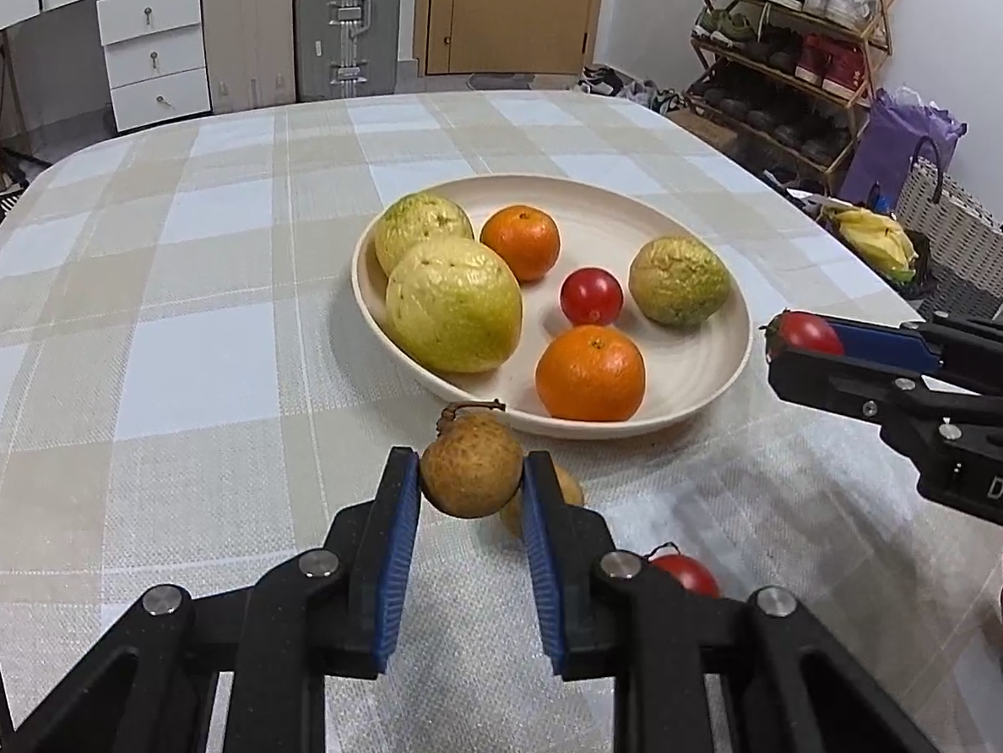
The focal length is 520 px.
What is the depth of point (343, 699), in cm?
13.9
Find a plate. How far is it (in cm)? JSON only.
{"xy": [691, 366], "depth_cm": 27.1}
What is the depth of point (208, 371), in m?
0.244
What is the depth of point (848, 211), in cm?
83.5
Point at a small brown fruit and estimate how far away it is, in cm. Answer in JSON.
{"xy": [471, 465], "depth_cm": 11.6}
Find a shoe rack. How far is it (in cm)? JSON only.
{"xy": [870, 41], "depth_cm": 113.1}
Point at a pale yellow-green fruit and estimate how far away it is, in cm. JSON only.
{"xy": [452, 297], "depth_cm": 22.2}
